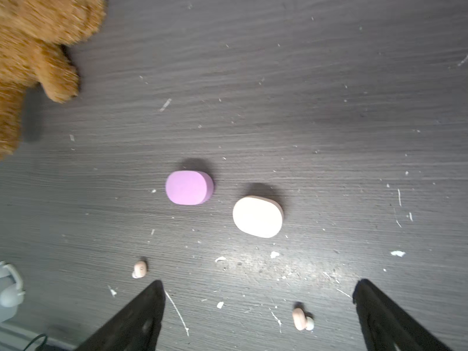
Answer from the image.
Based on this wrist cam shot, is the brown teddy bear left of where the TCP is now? Yes
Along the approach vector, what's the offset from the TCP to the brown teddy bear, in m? The brown teddy bear is 0.256m ahead.
